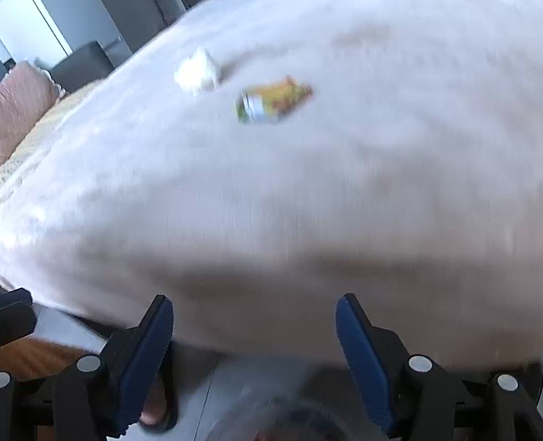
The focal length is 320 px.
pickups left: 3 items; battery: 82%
Operator: From the viewpoint of this shot, is the wrapper at 272,101 under 10 centimetres away? Return a boolean.
Robot: False
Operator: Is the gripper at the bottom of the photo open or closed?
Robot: It is open
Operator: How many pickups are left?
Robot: 3 items
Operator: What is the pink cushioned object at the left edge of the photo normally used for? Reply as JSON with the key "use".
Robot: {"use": "resting or supporting the head or back"}
Operator: Measure how far the spot at pixel 373,237 and the wrapper at 272,101 are from each other. In cm, please. Just the number.
Robot: 16.7
Operator: How far are the spot at 56,11 and the spot at pixel 404,86 from each other? In cm, please. Just the number.
Robot: 192.2
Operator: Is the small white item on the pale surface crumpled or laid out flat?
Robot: The small white item is crumpled.
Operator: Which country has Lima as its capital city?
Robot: Lima is the capital city of Peru.
